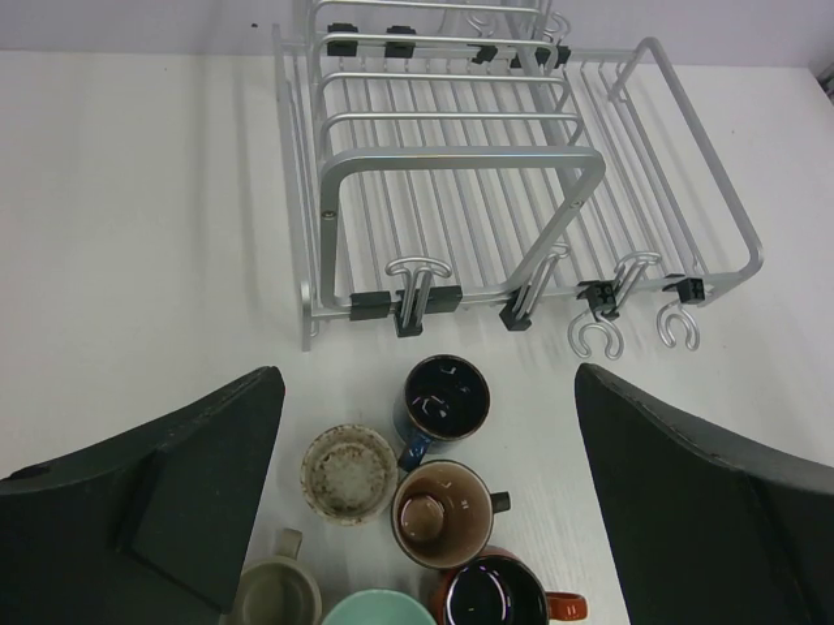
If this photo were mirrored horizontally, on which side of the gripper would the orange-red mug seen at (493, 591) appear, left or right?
Left
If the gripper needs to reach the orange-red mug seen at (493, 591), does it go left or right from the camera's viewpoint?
Right
